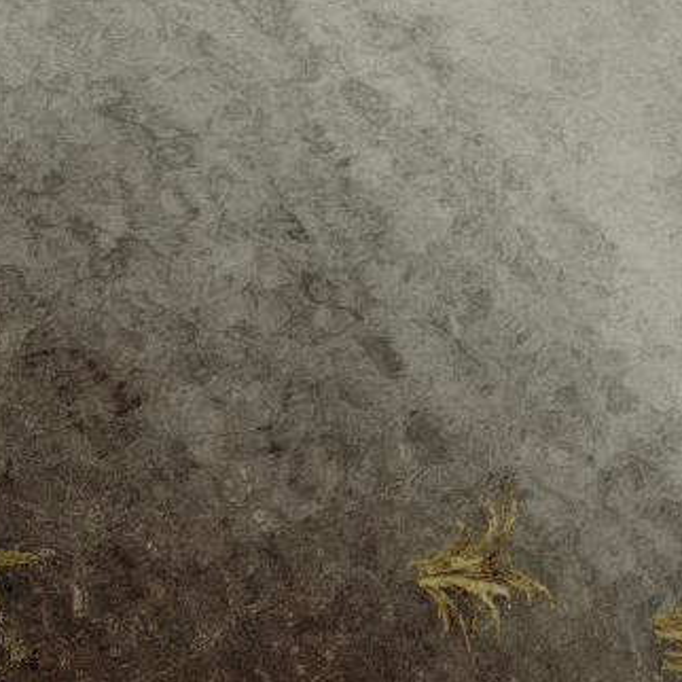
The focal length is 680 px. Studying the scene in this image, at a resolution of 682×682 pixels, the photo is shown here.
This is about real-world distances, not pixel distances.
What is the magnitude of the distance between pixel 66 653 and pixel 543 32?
8.00m

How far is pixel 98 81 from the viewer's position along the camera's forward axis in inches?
228

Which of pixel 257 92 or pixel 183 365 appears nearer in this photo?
pixel 183 365

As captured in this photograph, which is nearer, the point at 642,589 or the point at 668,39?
the point at 642,589

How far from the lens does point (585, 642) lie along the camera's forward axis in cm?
542

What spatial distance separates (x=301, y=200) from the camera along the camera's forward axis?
603cm

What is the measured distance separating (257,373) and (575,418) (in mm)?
2971

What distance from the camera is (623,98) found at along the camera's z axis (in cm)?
816

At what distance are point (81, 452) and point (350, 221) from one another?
9.68ft

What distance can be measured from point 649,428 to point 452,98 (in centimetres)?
396

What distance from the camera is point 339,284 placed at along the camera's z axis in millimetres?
5853

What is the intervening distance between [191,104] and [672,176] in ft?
18.6

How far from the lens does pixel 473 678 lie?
198 inches

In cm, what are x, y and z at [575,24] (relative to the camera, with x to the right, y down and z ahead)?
(302, -407, 836)

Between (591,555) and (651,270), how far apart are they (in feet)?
10.7

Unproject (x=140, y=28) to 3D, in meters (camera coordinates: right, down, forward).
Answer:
(-1.79, -2.83, 6.12)

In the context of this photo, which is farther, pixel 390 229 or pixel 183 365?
pixel 390 229

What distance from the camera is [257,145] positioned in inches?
239

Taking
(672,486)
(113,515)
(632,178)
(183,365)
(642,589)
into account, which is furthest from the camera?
(632,178)

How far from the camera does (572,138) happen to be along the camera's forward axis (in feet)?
24.8

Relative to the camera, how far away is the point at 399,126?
674cm

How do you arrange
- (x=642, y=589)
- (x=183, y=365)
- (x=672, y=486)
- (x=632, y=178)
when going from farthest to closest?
(x=632, y=178) → (x=672, y=486) → (x=642, y=589) → (x=183, y=365)

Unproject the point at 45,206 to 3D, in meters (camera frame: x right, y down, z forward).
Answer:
(-2.23, -1.03, 5.26)
